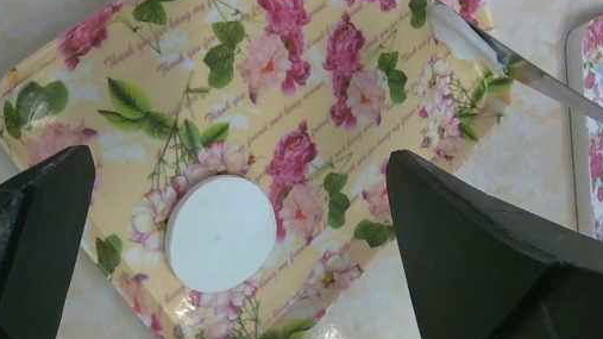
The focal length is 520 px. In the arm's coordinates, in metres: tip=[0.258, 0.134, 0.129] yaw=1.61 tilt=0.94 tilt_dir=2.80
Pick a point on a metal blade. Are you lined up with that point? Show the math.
Metal blade: pixel (526, 73)
Where the gripper would land if it went straight down: (129, 132)
Error right in the picture ≈ 0.208 m
Error up in the picture ≈ 0.032 m
Picture right, in the arm's axes = (cos(yaw), sin(yaw)) = (cos(1.61), sin(1.61)) = (-0.039, 0.999)
Picture up, in the arm's axes = (-sin(yaw), cos(yaw)) = (-0.999, -0.039)
Move = error right × picture right + error up × picture up = 0.208 × (-0.039, 0.999) + 0.032 × (-0.999, -0.039) = (-0.040, 0.207) m
New position = tip + move = (0.258, 0.134) + (-0.040, 0.207) = (0.218, 0.341) m
Distance to move = √((-0.040)² + 0.207²) = 0.211 m
Lined up (within 0.02 m)? 0.211 ≥ 0.02, so no
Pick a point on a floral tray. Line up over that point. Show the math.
Floral tray: pixel (263, 70)
Where the gripper would land if it went straight down: (129, 132)
Error right in the picture ≈ 0.075 m
Error up in the picture ≈ 0.032 m
Picture right, in the arm's axes = (cos(yaw), sin(yaw)) = (cos(1.61), sin(1.61)) = (-0.039, 0.999)
Picture up, in the arm's axes = (-sin(yaw), cos(yaw)) = (-0.999, -0.039)
Move = error right × picture right + error up × picture up = 0.075 × (-0.039, 0.999) + 0.032 × (-0.999, -0.039) = (-0.035, 0.074) m
New position = tip + move = (0.258, 0.134) + (-0.035, 0.074) = (0.223, 0.208) m
Distance to move = √((-0.035)² + 0.074²) = 0.082 m
Lined up before moving (within 0.02 m)? 0.082 ≥ 0.02, so no
